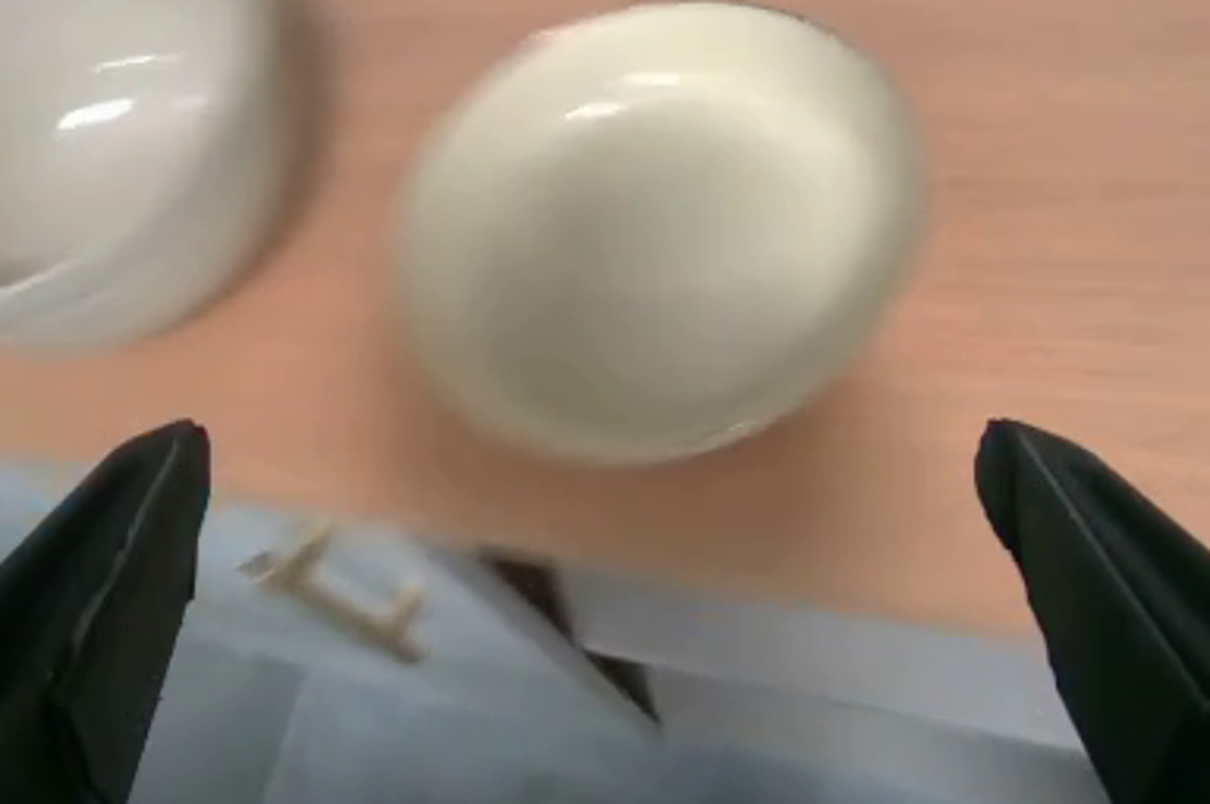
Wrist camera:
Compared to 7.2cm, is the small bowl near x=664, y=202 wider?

Yes.

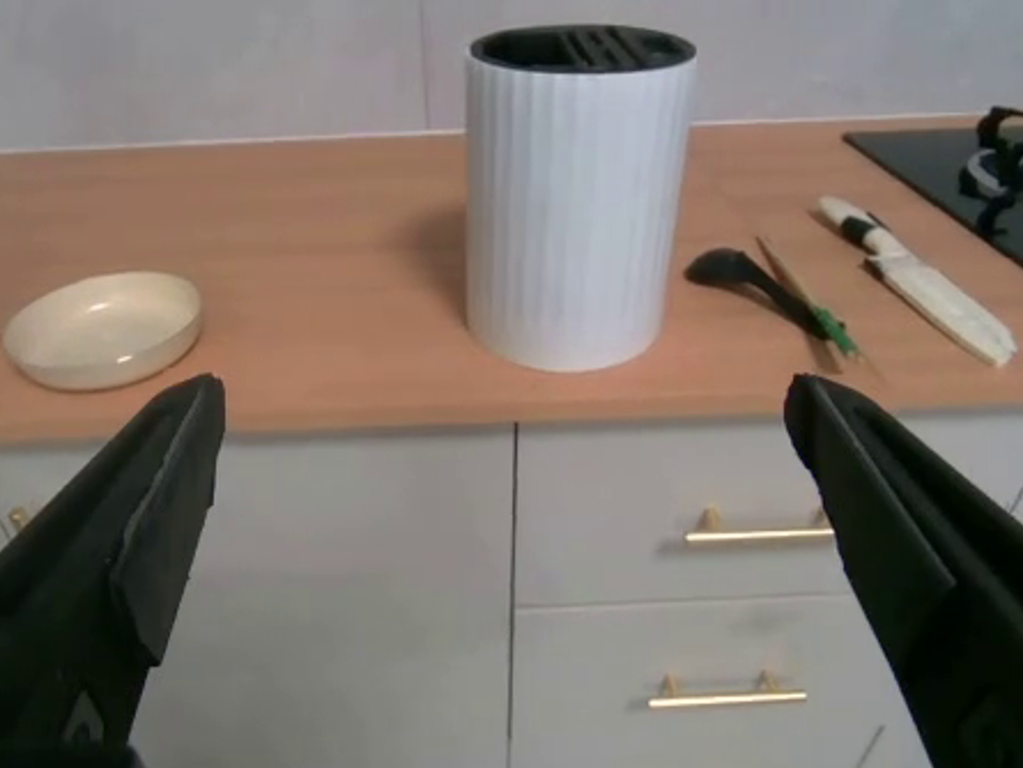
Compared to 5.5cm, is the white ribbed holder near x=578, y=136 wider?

Yes.

